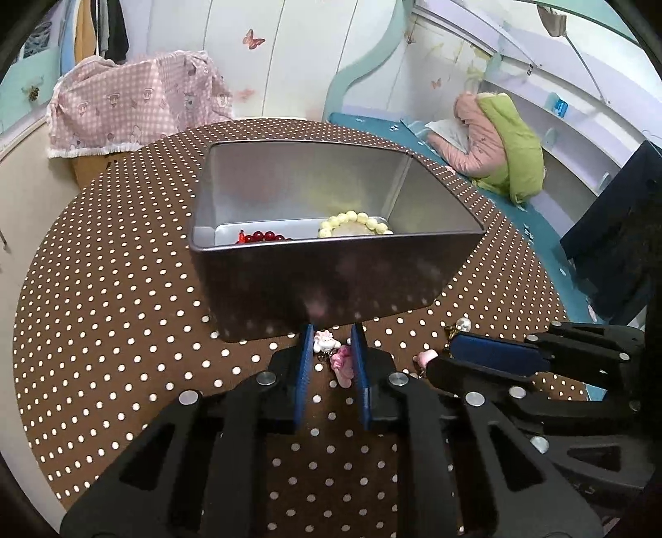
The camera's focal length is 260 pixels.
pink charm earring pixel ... <343, 366>
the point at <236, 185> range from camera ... 16 cm
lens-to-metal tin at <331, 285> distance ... 11 cm
